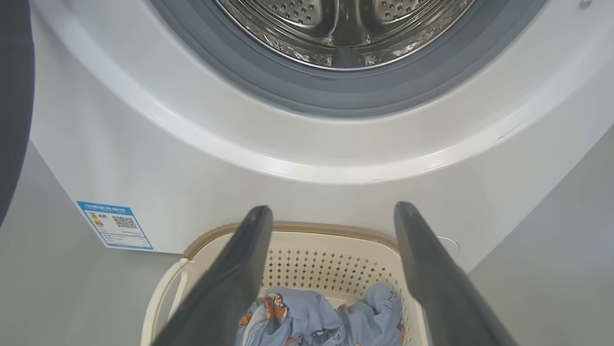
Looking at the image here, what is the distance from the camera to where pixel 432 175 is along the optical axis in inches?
12.71

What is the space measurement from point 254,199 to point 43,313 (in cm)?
31.6

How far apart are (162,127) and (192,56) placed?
2.97 inches

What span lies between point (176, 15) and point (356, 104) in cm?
16.0

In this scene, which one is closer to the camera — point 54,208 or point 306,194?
point 306,194

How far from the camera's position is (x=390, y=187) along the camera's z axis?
0.342m

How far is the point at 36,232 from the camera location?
499 mm

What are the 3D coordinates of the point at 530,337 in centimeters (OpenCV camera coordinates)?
(33.8, 25.2, 44.5)

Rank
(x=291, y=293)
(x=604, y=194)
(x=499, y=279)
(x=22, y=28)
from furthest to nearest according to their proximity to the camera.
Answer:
(x=604, y=194), (x=499, y=279), (x=291, y=293), (x=22, y=28)

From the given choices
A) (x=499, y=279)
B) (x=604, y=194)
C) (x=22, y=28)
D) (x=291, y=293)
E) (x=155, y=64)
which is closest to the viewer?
(x=22, y=28)

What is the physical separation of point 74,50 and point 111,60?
0.082 ft

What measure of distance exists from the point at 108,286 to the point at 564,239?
0.800 metres

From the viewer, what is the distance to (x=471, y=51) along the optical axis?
23.7cm

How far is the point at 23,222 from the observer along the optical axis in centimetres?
50.9

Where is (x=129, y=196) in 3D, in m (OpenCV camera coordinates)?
(-0.201, 0.027, 0.376)

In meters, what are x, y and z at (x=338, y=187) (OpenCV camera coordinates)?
(0.036, 0.016, 0.347)

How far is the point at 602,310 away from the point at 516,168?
409 millimetres

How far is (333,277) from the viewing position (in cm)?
43.8

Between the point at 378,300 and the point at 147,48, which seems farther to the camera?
the point at 378,300

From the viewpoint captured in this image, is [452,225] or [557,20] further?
[452,225]

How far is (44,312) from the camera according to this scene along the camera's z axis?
0.425m

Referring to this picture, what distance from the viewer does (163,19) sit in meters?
0.236

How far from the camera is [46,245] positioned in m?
0.487
